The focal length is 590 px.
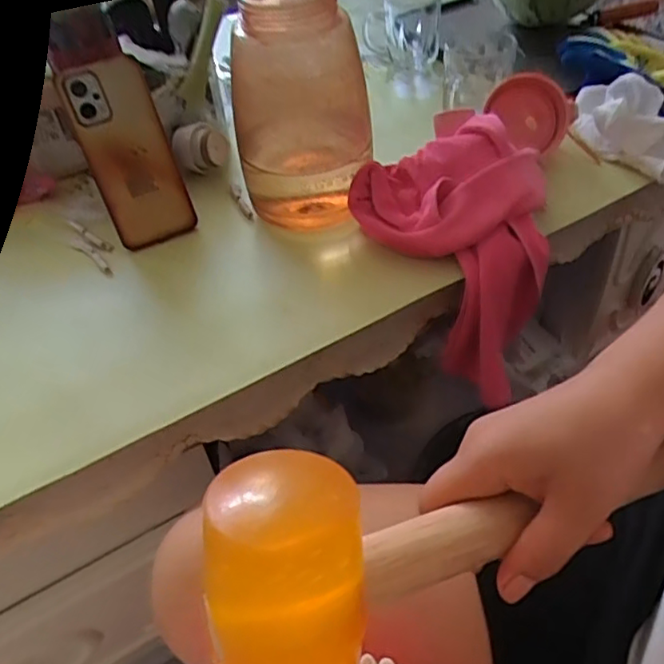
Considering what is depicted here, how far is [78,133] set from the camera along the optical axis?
0.535 meters

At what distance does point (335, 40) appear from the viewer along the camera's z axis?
0.485 metres

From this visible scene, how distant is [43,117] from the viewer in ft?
2.121

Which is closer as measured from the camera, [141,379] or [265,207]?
[141,379]

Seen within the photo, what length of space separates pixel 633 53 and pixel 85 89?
2.061 feet

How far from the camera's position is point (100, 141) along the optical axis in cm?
53.5

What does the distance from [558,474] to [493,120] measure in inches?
14.35

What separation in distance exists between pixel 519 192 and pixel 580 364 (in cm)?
41.3

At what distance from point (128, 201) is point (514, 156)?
1.176ft

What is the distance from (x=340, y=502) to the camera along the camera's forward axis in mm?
232

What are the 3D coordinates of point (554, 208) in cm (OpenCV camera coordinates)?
(20.8, -11.6, 54.8)

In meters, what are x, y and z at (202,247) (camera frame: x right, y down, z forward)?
(-0.128, -0.084, 0.585)

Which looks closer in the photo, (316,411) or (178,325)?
(178,325)

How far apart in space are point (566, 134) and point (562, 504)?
1.589 ft

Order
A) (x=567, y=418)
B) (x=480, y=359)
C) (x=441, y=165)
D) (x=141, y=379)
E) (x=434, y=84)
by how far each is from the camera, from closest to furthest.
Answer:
1. (x=567, y=418)
2. (x=141, y=379)
3. (x=441, y=165)
4. (x=480, y=359)
5. (x=434, y=84)

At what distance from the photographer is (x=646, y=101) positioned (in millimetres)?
598

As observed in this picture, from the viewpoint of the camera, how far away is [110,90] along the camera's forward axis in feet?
1.730

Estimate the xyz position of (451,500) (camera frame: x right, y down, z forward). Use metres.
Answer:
(0.057, 0.080, 0.282)

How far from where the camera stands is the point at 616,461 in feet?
0.860

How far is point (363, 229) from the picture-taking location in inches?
21.29

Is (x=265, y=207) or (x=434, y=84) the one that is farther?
(x=434, y=84)

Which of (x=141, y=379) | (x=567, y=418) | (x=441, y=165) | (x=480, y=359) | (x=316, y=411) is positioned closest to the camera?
(x=567, y=418)

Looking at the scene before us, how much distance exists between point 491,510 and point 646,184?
0.461m
